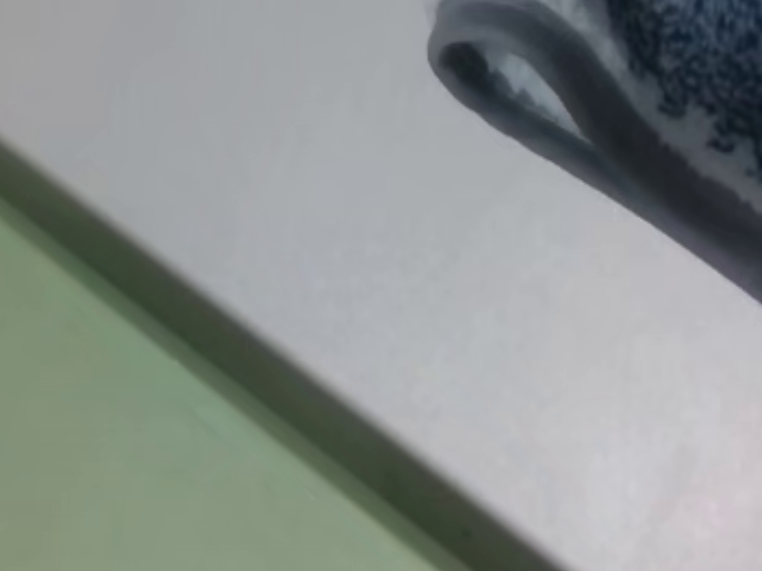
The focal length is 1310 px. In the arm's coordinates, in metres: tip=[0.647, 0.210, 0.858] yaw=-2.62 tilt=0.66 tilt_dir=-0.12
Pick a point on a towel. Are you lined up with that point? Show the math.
Towel: pixel (752, 263)
Going straight down, the gripper lands at: (685, 370)
Error right in the picture ≈ 0.018 m
Error up in the picture ≈ 0.020 m
Picture right, in the arm's axes = (cos(yaw), sin(yaw)) = (cos(-2.62), sin(-2.62)) = (-0.867, -0.498)
Picture up, in the arm's axes = (-sin(yaw), cos(yaw)) = (0.498, -0.867)
Move = error right × picture right + error up × picture up = 0.018 × (-0.867, -0.498) + 0.020 × (0.498, -0.867) = (-0.006, -0.026) m
Target = tip + move = (0.647, 0.210) + (-0.006, -0.026) = (0.641, 0.184) m
Length of the move = √((-0.006)² + (-0.026)²) = 0.027 m
Lined up (within 0.02 m)? 0.027 ≥ 0.02, so no
